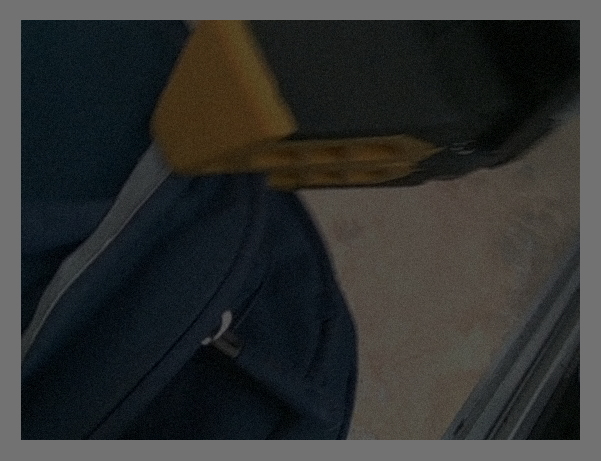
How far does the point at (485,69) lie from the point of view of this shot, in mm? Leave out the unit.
117

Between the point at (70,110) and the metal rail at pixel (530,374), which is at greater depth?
metal rail at pixel (530,374)

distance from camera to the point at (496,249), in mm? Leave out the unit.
403

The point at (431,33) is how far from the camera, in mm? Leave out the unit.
116

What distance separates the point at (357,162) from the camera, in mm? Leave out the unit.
135

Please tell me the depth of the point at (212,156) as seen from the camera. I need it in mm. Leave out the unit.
126

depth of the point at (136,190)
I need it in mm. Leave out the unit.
140

